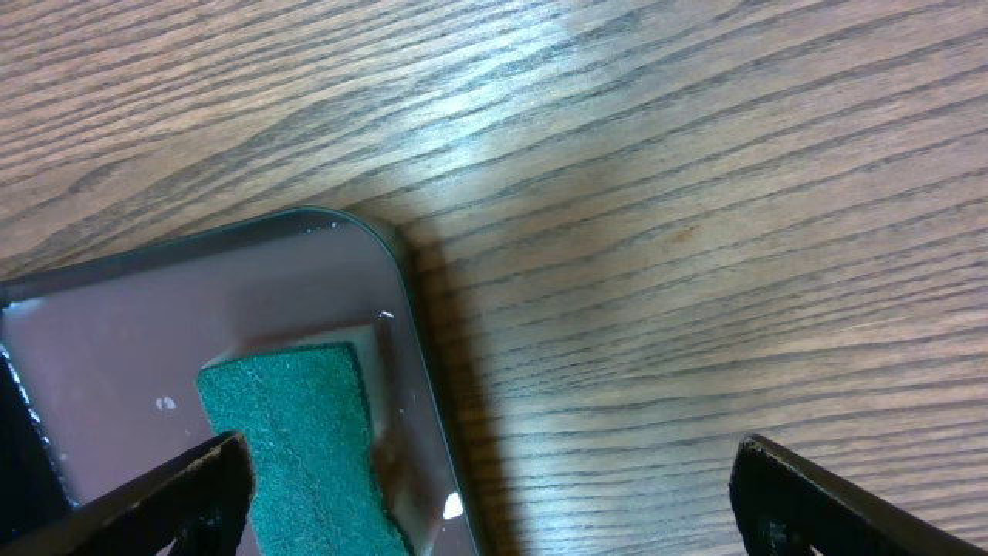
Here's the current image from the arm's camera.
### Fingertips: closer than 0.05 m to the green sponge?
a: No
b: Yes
a

